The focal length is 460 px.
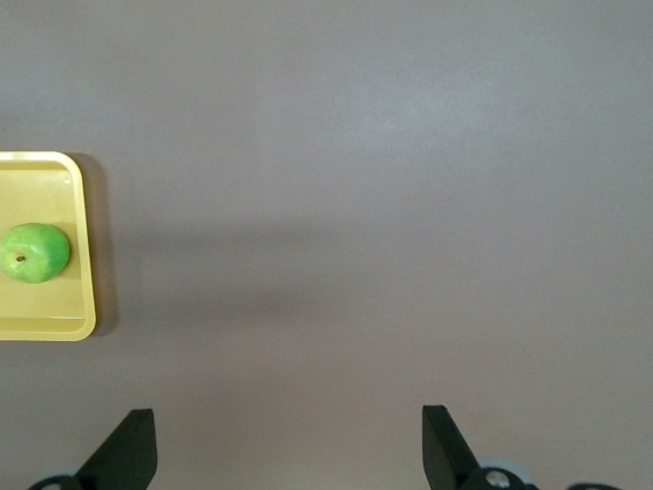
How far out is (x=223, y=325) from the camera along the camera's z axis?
0.651 m

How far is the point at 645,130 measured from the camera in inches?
22.79

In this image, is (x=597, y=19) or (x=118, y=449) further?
(x=597, y=19)

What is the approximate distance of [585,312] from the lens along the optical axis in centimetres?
62.7

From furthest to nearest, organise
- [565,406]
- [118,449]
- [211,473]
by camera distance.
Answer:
1. [211,473]
2. [565,406]
3. [118,449]

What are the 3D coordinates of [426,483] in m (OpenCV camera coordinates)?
(0.152, 0.365, 0.688)

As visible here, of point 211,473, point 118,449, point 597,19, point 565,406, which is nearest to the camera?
point 118,449

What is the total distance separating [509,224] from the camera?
60.8 centimetres

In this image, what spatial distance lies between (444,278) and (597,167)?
9.50 inches

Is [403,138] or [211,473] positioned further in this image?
[211,473]

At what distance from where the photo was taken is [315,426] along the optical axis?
67.6cm

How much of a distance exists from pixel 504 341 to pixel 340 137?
36.4cm

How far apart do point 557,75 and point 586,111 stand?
0.060m

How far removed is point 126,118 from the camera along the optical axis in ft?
1.967

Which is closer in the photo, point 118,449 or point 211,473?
point 118,449

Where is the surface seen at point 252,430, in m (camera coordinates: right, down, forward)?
(-0.112, 0.282, 0.682)

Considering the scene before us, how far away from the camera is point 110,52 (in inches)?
22.99

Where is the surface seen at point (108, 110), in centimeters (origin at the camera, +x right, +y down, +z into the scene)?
(-29.1, -17.9, 59.8)

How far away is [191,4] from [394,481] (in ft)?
2.397

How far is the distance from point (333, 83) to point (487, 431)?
1.774 feet

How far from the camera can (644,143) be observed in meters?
0.582

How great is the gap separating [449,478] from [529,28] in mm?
592

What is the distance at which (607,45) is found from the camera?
0.561 metres
